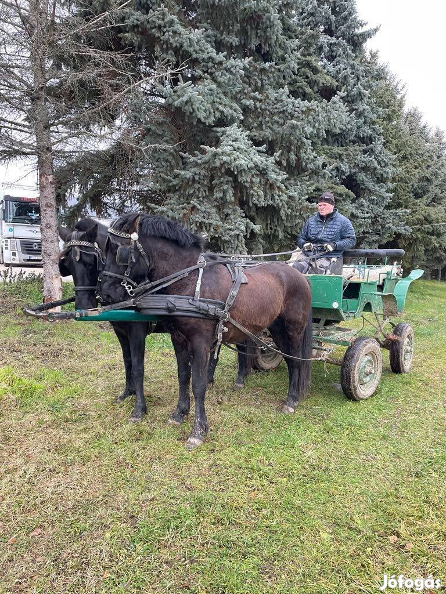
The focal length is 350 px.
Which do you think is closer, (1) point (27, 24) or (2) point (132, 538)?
(2) point (132, 538)

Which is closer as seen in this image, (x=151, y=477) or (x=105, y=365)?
(x=151, y=477)

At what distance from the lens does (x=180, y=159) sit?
7887 millimetres

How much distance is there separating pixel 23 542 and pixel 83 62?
27.0 ft

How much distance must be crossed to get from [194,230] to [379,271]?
3.78 metres

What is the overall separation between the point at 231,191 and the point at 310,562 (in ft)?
21.6

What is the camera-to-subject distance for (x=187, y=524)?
2486mm

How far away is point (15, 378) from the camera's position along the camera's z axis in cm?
452

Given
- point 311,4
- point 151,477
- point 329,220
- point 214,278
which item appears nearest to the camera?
point 151,477

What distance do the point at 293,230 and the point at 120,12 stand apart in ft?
19.0

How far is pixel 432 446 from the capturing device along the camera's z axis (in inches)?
139

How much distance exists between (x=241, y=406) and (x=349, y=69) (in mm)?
10528

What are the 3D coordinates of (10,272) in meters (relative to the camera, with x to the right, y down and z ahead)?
(-5.77, -0.66, 9.62)

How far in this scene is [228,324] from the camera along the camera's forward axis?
3658 mm

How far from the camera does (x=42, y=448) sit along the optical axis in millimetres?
3309

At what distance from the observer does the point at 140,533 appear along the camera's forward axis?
2.40 m

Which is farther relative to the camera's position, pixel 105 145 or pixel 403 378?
pixel 105 145

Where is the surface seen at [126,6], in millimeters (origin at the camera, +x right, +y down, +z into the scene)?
(-1910, -5786, 7027)

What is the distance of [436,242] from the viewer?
47.9ft

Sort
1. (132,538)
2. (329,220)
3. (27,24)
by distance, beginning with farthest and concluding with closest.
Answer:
(27,24) > (329,220) > (132,538)

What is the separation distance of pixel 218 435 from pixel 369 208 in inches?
385

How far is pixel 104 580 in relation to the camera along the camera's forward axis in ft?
6.84

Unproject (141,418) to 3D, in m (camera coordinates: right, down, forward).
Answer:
(-0.89, 1.34, 3.90)
